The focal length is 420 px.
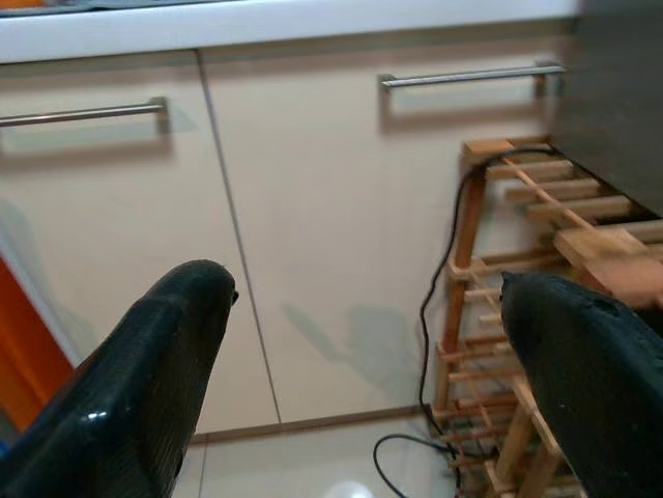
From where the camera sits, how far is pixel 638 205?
1.174 ft

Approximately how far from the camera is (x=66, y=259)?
1.747ft

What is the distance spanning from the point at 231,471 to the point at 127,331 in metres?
0.890

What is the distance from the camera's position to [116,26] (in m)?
0.387

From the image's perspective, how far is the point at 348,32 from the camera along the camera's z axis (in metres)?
0.407

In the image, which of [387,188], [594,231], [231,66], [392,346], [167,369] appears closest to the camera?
[167,369]

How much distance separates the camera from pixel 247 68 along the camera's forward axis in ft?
1.394

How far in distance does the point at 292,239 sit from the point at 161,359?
1.584ft

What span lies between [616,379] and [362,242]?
19.49 inches

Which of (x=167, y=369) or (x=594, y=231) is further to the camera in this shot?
(x=594, y=231)

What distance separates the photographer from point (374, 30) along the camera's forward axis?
16.10 inches

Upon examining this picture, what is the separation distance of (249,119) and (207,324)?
403 millimetres

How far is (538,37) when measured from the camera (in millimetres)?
434

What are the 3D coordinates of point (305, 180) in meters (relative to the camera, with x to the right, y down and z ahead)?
(-0.030, -0.078, 0.500)

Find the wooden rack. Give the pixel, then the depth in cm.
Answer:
(601, 245), 29.7 cm

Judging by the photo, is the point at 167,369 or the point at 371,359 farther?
the point at 371,359

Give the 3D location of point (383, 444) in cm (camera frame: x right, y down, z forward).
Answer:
(10.8, 40.1, 85.1)

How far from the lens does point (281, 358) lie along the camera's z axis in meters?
0.685
